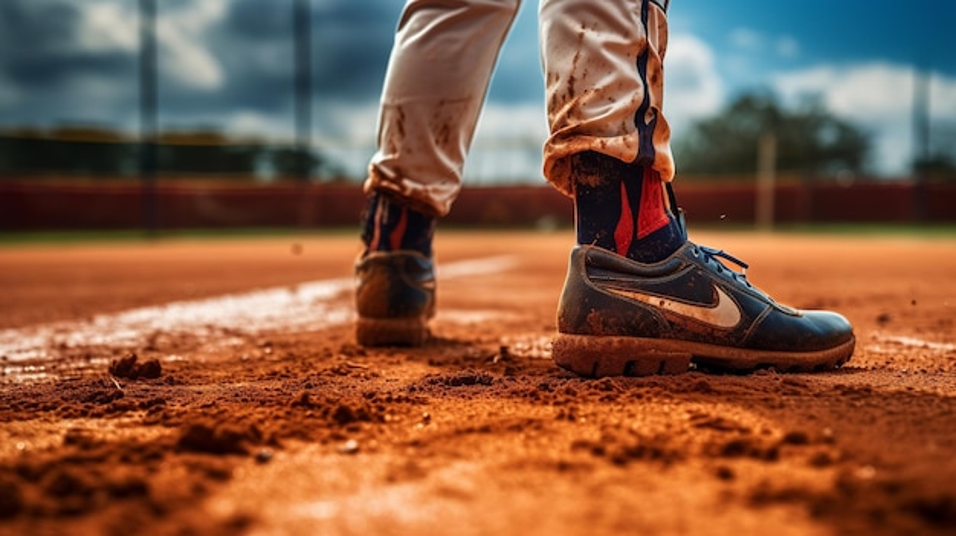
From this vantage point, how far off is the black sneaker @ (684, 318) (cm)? 115.9 centimeters.
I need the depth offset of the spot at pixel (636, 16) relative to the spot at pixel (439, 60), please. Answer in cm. -25.3 centimeters.
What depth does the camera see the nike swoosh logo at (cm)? 116.4 centimeters.
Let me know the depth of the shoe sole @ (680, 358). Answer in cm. 115.4 centimeters.
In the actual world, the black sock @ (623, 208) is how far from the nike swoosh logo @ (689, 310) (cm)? 12.1 centimeters.
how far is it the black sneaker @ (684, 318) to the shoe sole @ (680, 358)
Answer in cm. 4.0 centimeters.
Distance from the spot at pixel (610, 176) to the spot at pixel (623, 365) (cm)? 18.7 centimeters.
